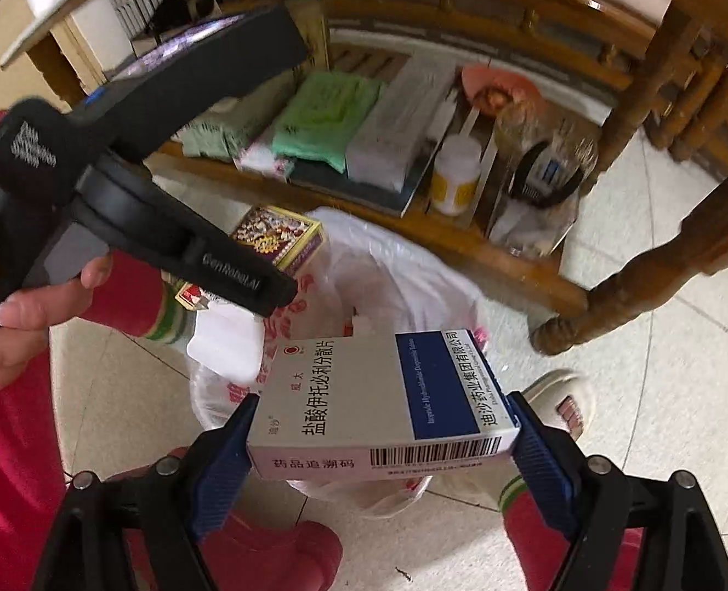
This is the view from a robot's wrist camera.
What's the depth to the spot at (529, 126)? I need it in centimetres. ~37.2 cm
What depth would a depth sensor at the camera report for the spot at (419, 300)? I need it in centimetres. ~33.0 cm
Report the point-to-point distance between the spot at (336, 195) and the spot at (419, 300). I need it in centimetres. ~15.4 cm
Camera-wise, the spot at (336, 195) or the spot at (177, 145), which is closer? the spot at (336, 195)
